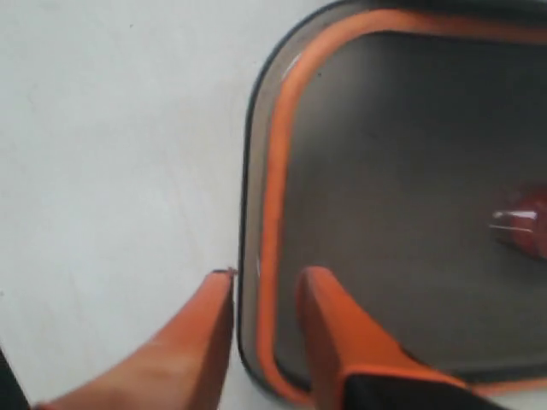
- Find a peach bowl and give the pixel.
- I can't tell, because I don't see any peach bowl.
- How far is pixel (486, 368) from me, looking through this camera? Use a full sentence.
- The depth of pixel (486, 368) is 8.0 in.
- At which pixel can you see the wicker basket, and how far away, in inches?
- This photo doesn't show any wicker basket.
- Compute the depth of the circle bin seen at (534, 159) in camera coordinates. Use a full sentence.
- I'd need a view that shows the circle bin, and this one doesn't.
